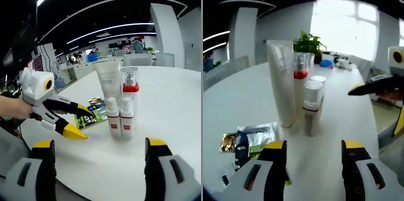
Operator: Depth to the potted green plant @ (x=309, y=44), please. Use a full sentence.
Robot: The distance between the lens and the potted green plant @ (x=309, y=44) is 78.2 cm.
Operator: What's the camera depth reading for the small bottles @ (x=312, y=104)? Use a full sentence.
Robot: From the look of it, the small bottles @ (x=312, y=104) are 14.2 cm from the camera.
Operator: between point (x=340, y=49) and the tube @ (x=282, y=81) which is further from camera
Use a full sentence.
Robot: Of the pair point (x=340, y=49) and the tube @ (x=282, y=81), the one farther out is point (x=340, y=49).
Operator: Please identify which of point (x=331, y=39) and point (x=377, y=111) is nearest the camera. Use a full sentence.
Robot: Of point (x=331, y=39) and point (x=377, y=111), the one in front from the camera's view is point (x=377, y=111).
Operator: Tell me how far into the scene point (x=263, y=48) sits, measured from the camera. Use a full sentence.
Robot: Looking through the camera, point (x=263, y=48) is about 245.9 cm away.
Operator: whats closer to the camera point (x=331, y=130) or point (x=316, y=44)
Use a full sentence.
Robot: Between point (x=331, y=130) and point (x=316, y=44), the one more in the foreground is point (x=331, y=130).
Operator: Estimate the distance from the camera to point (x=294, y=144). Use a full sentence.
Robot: From the viewpoint of this photo, point (x=294, y=144) is 17.6 cm away.
